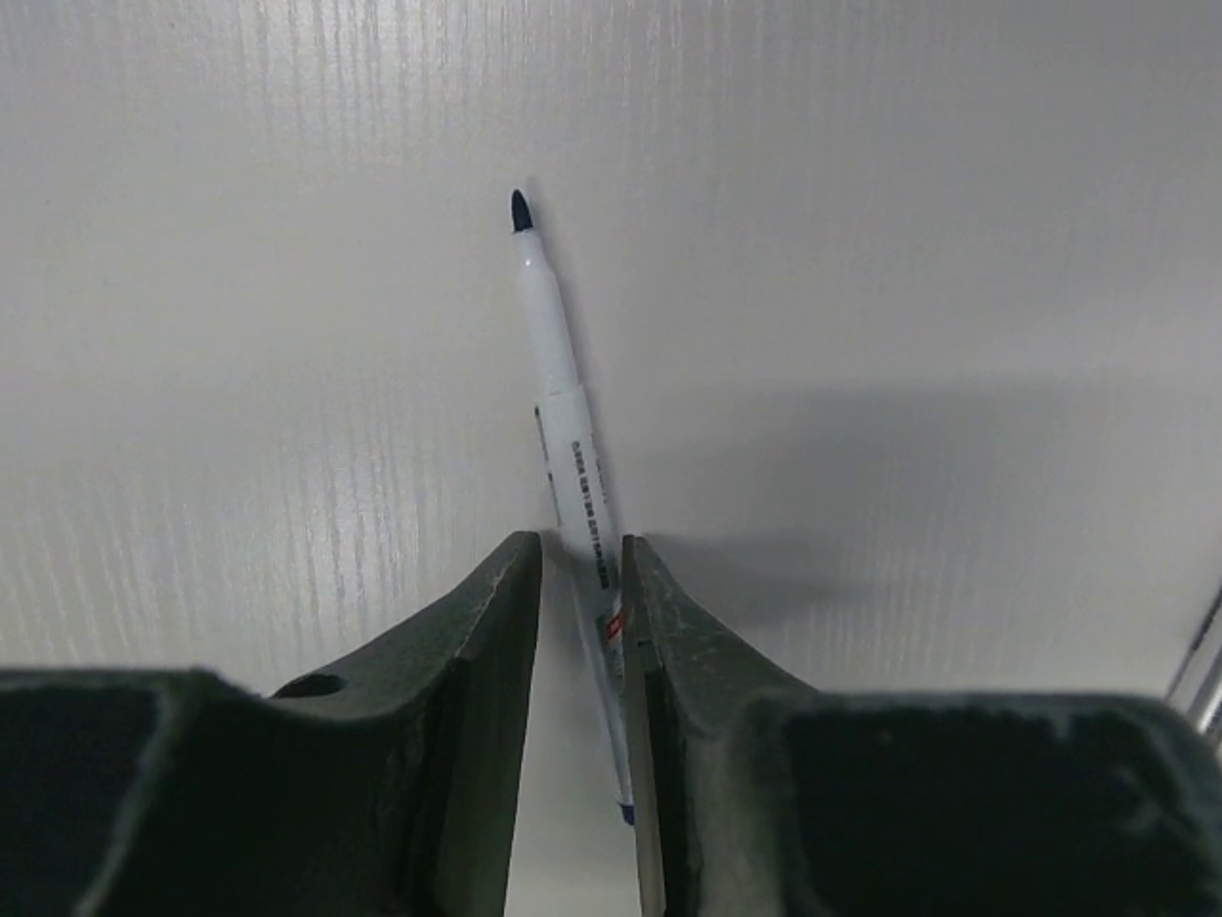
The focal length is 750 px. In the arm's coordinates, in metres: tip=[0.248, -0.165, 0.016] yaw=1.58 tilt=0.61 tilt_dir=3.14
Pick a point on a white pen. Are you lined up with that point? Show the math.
White pen: at (575, 472)
Spot straight below the gripper: (615, 553)
Offset right in the image ~ -0.007 m
Offset up in the image ~ 0.017 m
Image right, in the arm's axes = (cos(yaw), sin(yaw)) = (cos(1.58), sin(1.58)) = (-0.009, 1.000)
Image up, in the arm's axes = (-sin(yaw), cos(yaw)) = (-1.000, -0.009)
Move = offset right * image right + offset up * image up = -0.007 * (-0.009, 1.000) + 0.017 * (-1.000, -0.009) = (-0.017, -0.007) m
New position = tip + move = (0.248, -0.165) + (-0.017, -0.007) = (0.231, -0.172) m
Distance to move = sqrt((-0.017)**2 + (-0.007)**2) = 0.018 m
Lined up (within 0.02 m)? 0.018 < 0.02, so yes
